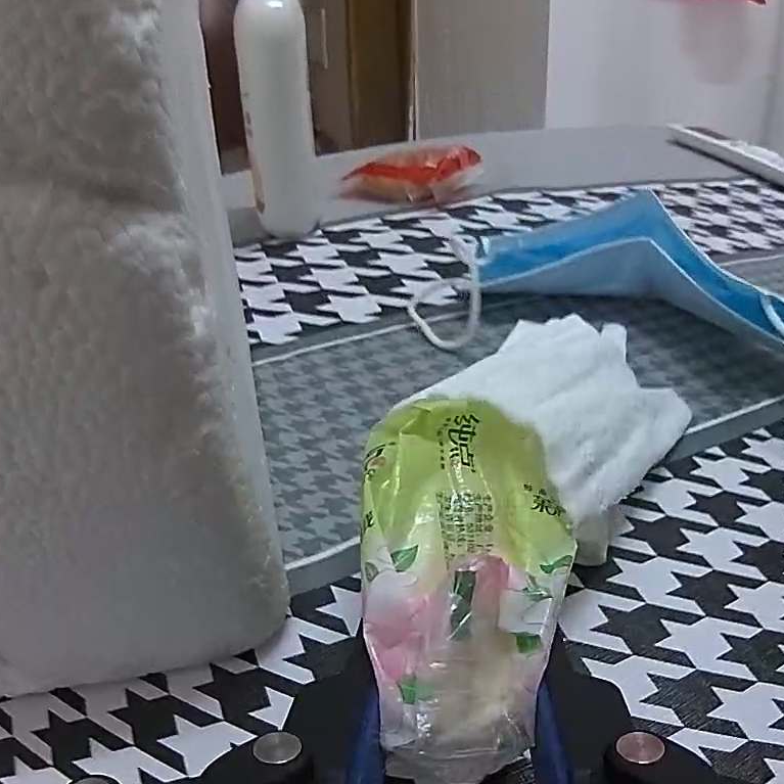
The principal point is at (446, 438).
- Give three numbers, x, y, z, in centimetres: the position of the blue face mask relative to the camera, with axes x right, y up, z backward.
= (6.9, 8.9, -24.4)
